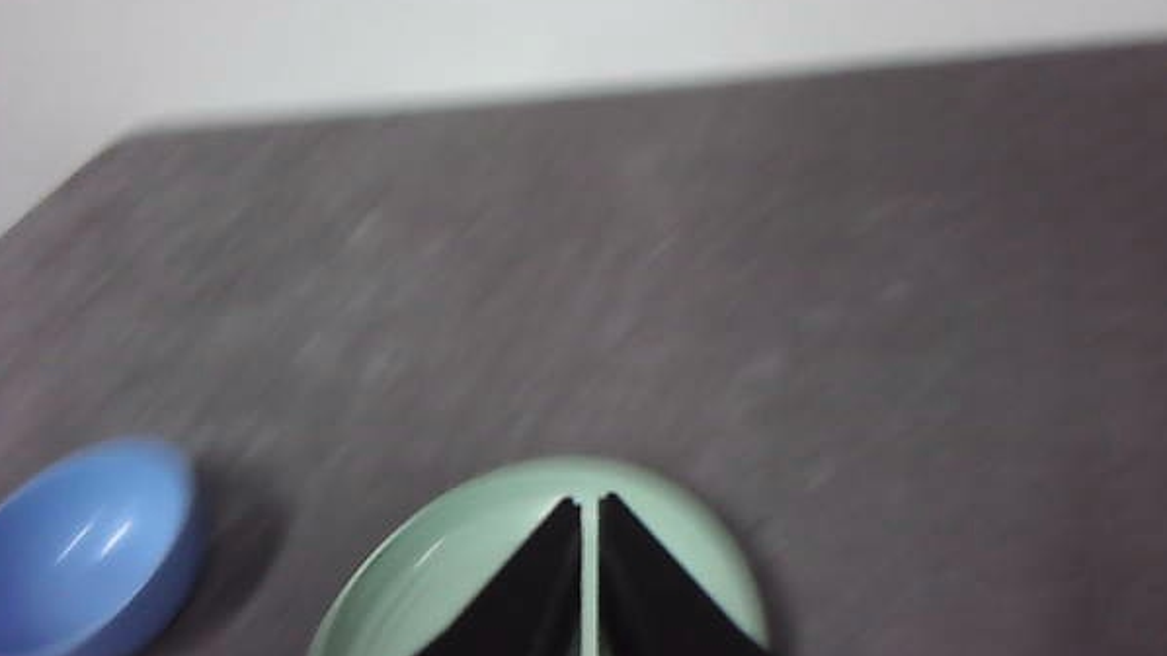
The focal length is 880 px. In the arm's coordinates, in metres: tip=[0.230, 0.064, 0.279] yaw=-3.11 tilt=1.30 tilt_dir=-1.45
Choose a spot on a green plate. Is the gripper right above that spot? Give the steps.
Green plate: at (410, 588)
Where the gripper would land: below the image
Error right in the image ≈ -0.161 m
Error up in the image ≈ 0.180 m
Image right, in the arm's axes = (cos(yaw), sin(yaw)) = (cos(-3.11), sin(-3.11)) = (-1.000, -0.032)
Image up, in the arm's axes = (-sin(yaw), cos(yaw)) = (0.032, -1.000)
Move = error right × image right + error up × image up = -0.161 × (-1.000, -0.032) + 0.180 × (0.032, -1.000) = (0.167, -0.175) m
Target = tip + move = (0.230, 0.064) + (0.167, -0.175) = (0.397, -0.111) m
Distance to move = √(0.167² + (-0.175)²) = 0.242 m
Lined up (within 0.02 m)? 0.242 ≥ 0.02, so no
